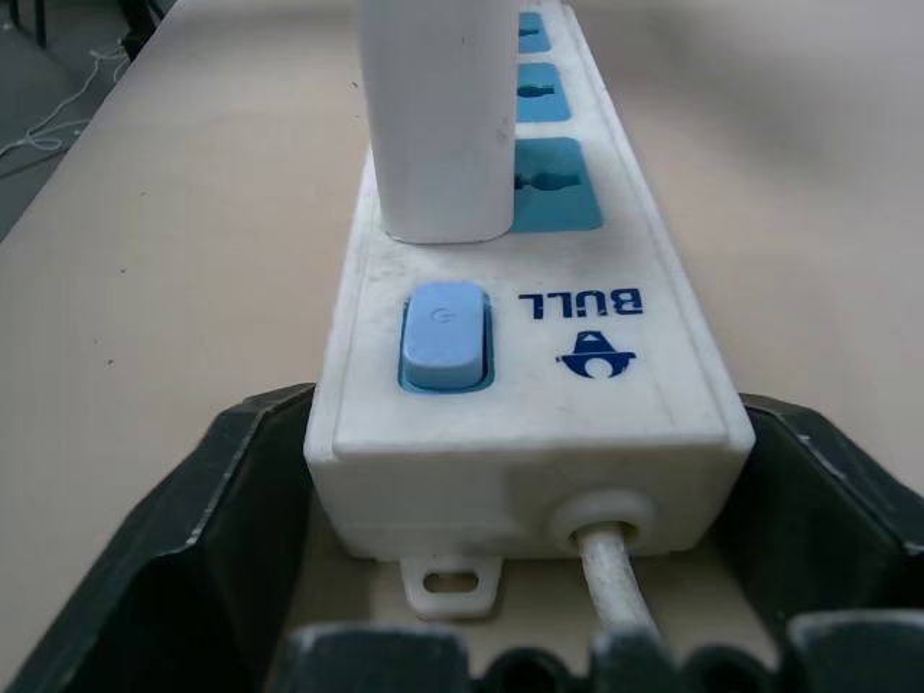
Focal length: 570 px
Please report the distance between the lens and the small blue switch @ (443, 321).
About 7.9cm.

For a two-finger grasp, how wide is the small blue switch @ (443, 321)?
About 1.1cm.

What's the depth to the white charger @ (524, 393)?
About 7.5cm.

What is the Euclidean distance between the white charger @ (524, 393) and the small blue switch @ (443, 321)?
About 1.5cm.

